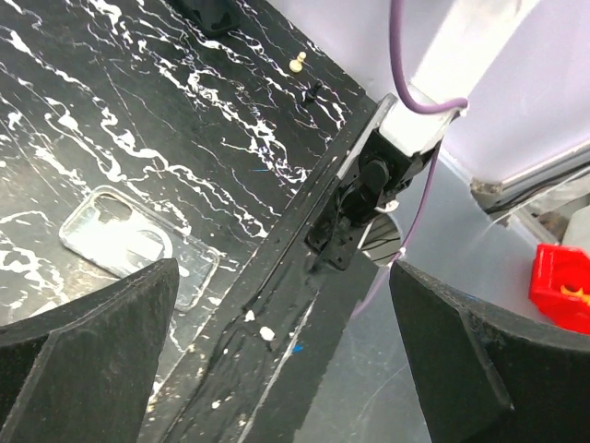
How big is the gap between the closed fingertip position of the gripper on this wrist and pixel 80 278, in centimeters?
28.0

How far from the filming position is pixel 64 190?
367 mm

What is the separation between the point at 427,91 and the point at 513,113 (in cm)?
35.6

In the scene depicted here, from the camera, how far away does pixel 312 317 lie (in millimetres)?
445

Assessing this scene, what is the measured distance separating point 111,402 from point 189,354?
0.292 m

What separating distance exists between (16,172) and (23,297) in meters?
0.126

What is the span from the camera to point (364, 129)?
2.068ft

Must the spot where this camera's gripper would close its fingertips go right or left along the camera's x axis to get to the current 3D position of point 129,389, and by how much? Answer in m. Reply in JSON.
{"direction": "left", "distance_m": 0.044}

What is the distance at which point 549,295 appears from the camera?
0.635 metres

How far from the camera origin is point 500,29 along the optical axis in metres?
0.300

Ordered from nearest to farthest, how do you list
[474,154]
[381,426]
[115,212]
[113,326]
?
[113,326] → [115,212] → [381,426] → [474,154]

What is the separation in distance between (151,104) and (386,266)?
0.388 m

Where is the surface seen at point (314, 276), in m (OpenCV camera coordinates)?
(0.034, 0.067, 0.470)

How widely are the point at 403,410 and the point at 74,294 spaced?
15.96 inches

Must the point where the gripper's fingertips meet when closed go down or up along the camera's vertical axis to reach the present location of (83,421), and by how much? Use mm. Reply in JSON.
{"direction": "down", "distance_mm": 27}

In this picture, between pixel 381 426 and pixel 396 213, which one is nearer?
pixel 381 426

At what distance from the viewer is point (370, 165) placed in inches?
16.74

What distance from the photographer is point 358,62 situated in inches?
25.96

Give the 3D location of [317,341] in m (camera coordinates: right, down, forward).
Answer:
(0.035, 0.141, 0.436)

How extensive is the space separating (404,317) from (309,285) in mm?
332

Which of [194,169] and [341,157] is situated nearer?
[194,169]

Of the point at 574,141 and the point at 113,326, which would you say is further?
the point at 574,141

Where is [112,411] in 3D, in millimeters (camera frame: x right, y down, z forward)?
(-47, 49, 95)

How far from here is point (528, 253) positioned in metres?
0.719

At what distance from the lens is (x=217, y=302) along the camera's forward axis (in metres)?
0.397

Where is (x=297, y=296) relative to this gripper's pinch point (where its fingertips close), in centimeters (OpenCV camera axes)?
(1.3, 7.1, 29.9)

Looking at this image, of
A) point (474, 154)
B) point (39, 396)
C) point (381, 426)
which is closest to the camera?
point (39, 396)
